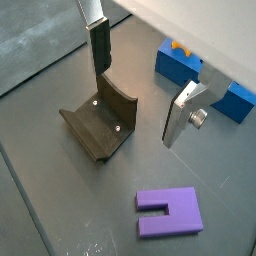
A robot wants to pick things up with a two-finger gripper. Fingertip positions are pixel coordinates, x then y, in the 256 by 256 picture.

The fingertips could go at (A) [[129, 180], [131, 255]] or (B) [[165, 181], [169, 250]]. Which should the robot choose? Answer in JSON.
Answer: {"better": "B", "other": "slips"}

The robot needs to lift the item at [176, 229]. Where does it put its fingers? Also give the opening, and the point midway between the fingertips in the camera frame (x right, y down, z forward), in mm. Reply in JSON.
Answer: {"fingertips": [[162, 184], [171, 246]], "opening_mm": 75, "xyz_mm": [70, 109, 264]}

